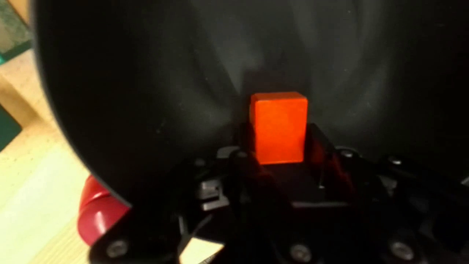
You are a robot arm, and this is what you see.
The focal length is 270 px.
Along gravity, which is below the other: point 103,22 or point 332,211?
It's point 103,22.

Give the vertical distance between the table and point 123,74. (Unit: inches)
Its height is 1.0 inches.

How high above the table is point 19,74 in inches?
It's 0.0 inches up.

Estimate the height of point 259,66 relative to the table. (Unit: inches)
It's 0.0 inches up.

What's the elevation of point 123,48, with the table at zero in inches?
It's 0.8 inches up.

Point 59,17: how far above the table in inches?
It's 1.7 inches up.

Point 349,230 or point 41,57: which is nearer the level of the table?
Point 41,57 is lower.

